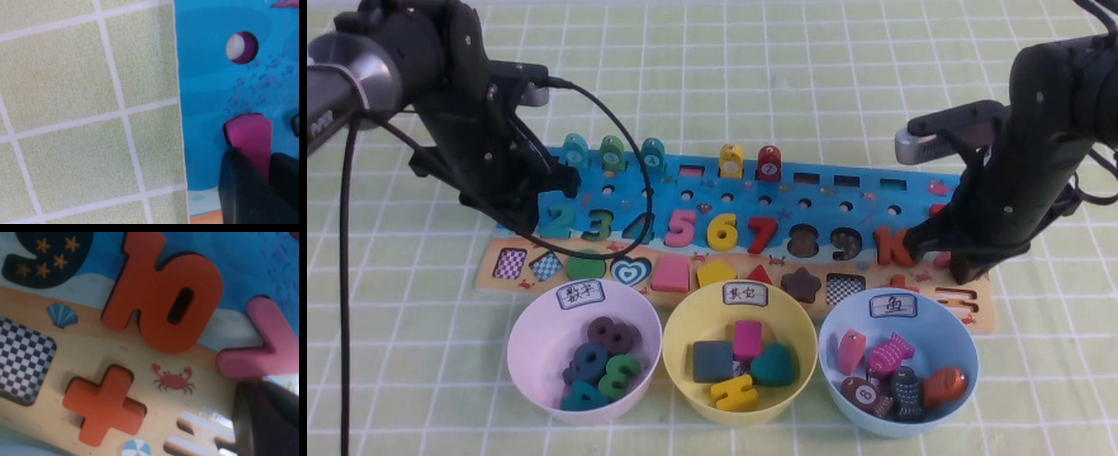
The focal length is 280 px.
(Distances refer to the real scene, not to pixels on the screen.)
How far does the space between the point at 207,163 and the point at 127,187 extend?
38mm

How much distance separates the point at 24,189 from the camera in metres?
0.129

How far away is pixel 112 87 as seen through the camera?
0.120 m

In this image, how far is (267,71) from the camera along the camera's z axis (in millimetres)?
113

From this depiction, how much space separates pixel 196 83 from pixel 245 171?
40 millimetres

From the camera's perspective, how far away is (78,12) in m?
0.114

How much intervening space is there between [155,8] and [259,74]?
0.049m

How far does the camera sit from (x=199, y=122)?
11.9 centimetres

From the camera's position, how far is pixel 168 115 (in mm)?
123

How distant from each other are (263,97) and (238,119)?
0.013 metres

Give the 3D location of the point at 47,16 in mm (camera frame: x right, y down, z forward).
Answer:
(-41, -40, 114)

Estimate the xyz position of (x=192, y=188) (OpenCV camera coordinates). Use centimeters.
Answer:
(1.9, 3.3, 12.7)

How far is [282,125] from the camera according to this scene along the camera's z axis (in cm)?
11.8

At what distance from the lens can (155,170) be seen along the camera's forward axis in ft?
0.420

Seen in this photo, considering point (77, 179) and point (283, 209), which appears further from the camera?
point (77, 179)

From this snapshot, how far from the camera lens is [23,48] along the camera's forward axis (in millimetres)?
116

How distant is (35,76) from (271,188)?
98 mm

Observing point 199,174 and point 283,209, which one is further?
point 199,174

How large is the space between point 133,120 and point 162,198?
39mm

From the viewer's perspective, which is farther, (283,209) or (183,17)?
(183,17)

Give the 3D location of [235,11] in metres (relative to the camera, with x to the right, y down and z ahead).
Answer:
(0.032, -0.039, 0.108)
